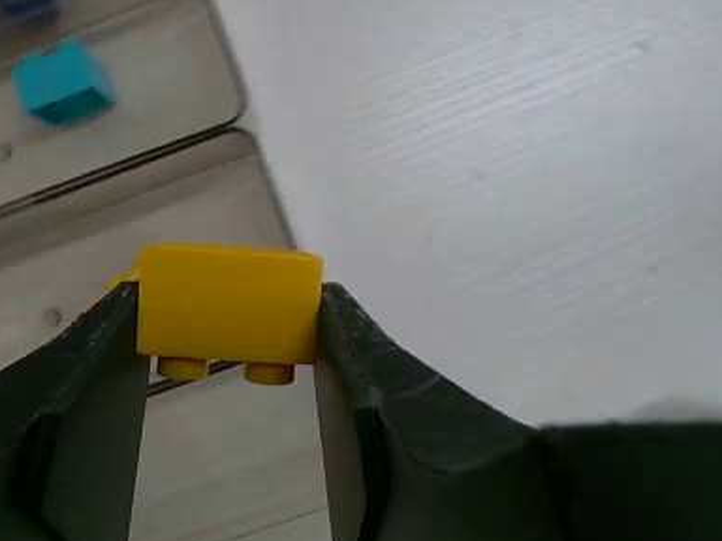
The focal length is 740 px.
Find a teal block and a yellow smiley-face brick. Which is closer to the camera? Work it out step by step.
Teal block: pixel (61, 83), depth ≈ 29.7 cm
Yellow smiley-face brick: pixel (241, 305), depth ≈ 12.8 cm
Compare the depths: 12.8 < 29.7
Closer: yellow smiley-face brick
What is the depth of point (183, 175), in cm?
32.4
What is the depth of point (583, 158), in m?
0.308
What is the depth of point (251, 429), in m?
0.313
